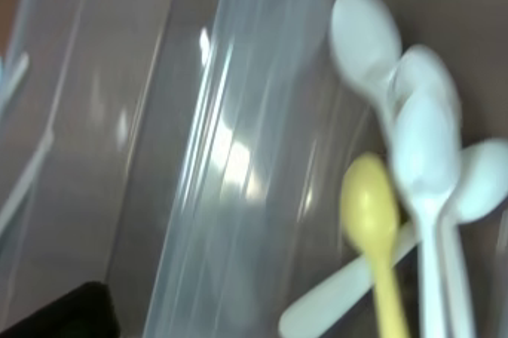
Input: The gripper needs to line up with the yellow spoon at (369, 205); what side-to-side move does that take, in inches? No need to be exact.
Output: About 1 inch to the right.
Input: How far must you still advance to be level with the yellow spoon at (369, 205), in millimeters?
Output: 142 millimeters or so.
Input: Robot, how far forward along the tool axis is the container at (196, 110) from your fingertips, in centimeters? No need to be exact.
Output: Roughly 23 centimeters.
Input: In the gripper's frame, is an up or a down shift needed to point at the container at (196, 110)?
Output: The gripper should go down.
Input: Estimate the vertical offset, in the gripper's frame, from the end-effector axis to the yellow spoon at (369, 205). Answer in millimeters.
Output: It's 68 millimeters down in the gripper's frame.
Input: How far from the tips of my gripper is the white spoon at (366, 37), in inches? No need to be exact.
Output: roughly 8 inches
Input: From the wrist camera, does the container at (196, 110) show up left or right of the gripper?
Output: Going by the photo, left.
